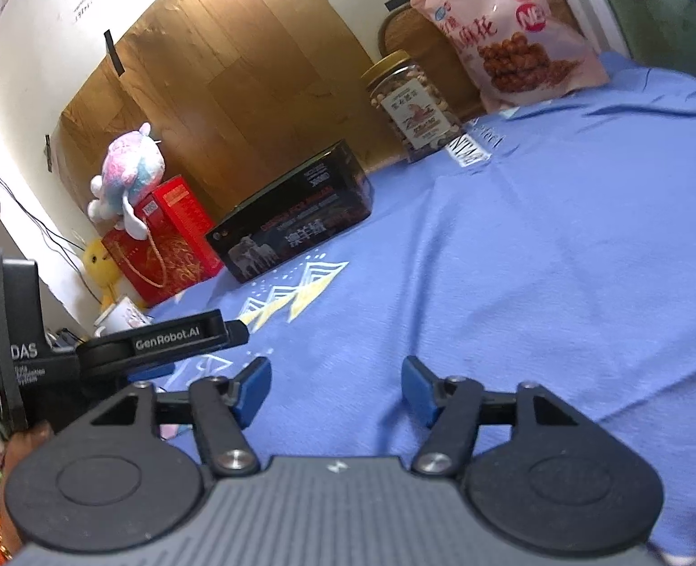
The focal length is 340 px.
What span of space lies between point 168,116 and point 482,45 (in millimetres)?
508

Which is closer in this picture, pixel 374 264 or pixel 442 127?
pixel 374 264

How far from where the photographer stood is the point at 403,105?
38.5cm

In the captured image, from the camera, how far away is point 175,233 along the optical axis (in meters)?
0.485

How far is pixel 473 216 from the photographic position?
0.768ft

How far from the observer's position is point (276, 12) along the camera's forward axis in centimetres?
33.8

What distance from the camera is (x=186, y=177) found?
0.538 metres

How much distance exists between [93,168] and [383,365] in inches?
28.03

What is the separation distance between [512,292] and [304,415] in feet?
0.430

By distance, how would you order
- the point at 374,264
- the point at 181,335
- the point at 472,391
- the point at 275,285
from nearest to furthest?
the point at 472,391
the point at 181,335
the point at 374,264
the point at 275,285

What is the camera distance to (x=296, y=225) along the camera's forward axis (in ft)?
1.174

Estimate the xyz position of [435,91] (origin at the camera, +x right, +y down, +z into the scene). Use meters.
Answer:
(0.114, -0.244, 0.368)

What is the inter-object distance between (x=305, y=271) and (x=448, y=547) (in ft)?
0.983

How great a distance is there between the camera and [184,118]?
0.478 m

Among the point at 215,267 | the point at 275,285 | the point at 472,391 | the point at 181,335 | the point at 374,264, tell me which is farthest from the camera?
the point at 215,267

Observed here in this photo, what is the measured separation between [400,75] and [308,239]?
0.238m

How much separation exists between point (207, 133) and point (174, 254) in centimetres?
21.4

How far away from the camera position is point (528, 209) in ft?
0.651

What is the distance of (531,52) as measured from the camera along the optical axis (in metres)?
0.276

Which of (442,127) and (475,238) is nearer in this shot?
(475,238)

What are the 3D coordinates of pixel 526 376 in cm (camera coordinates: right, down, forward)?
(7.2, 3.7, 11.8)

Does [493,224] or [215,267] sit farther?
[215,267]

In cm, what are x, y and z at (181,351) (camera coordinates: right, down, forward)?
(-9.2, 3.8, 16.6)
